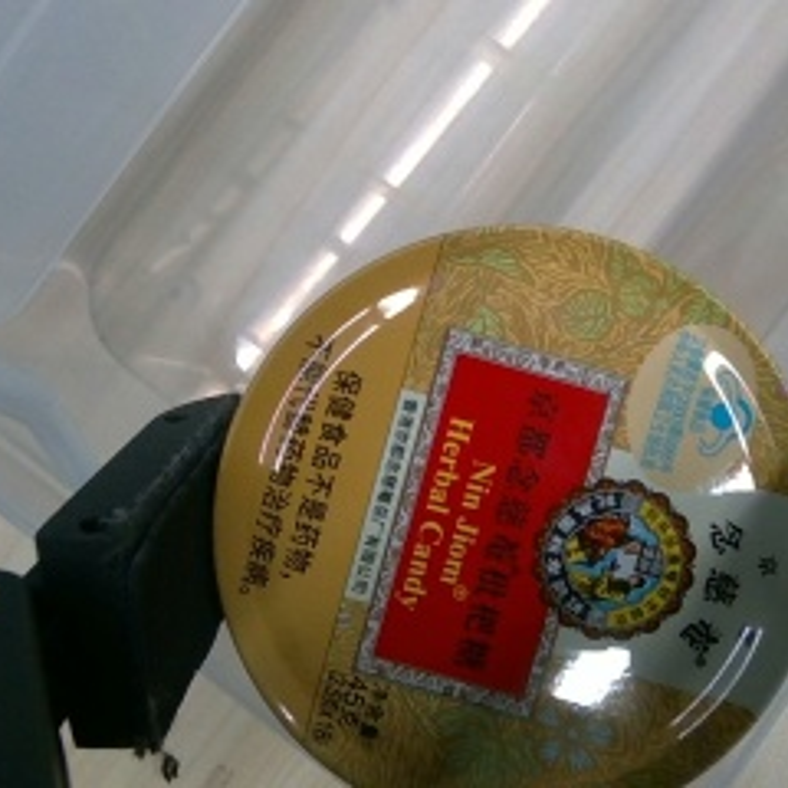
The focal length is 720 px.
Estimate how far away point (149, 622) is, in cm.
6.8
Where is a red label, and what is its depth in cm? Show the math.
Position in the image: (520, 425)
Edges: (447, 678), (533, 375)
Size in pixels = √((533 - 447)² + (678 - 375)²) = 315 px
Actual size ≈ 3.5 cm
Depth = focal length · actual size / size in pixels = 720 · 3.5 / 315 = 8.0 cm
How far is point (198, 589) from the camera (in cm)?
8.0
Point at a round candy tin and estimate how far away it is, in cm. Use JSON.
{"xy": [520, 500], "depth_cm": 7.7}
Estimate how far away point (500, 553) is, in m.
0.08
